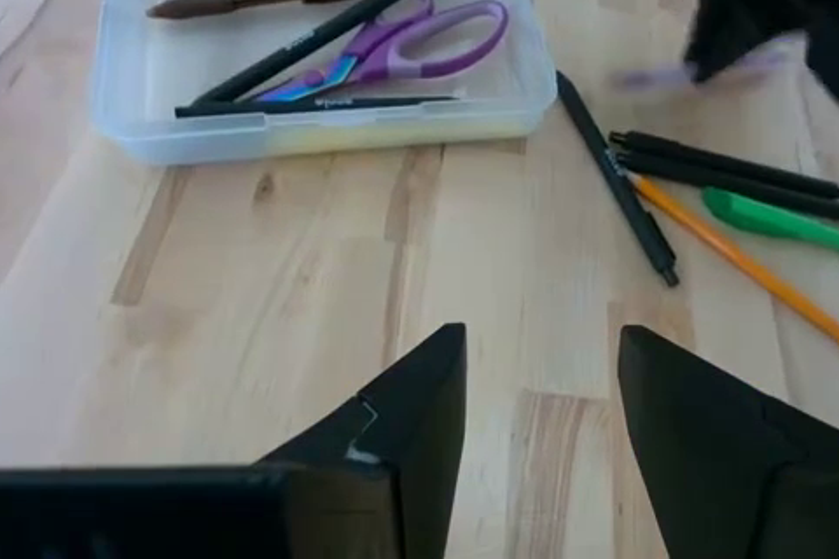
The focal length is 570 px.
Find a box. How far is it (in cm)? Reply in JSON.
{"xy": [163, 60], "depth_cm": 29.4}
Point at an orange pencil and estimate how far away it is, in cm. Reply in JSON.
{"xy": [780, 289], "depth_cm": 28.1}
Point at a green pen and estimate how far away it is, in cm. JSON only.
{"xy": [750, 215], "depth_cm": 29.5}
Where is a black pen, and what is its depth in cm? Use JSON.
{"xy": [376, 2], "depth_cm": 31.5}
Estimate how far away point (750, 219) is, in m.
0.296
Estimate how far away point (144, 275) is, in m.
0.242
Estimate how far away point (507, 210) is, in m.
0.285
